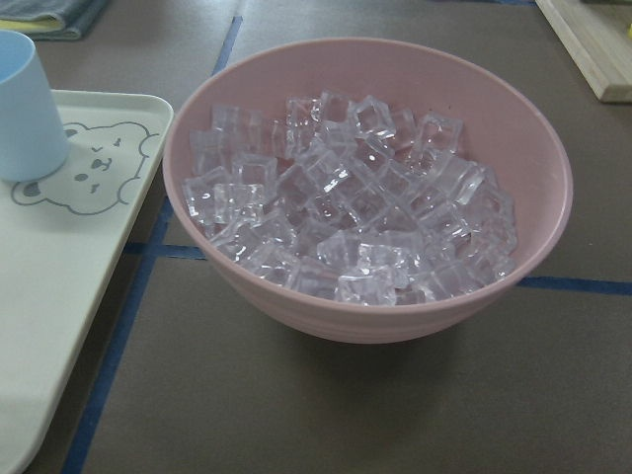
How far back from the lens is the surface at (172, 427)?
Approx. 239 mm.
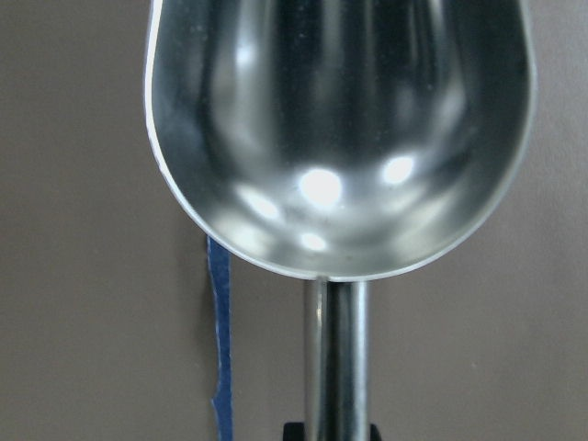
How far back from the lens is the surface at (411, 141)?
Approx. 135 mm.
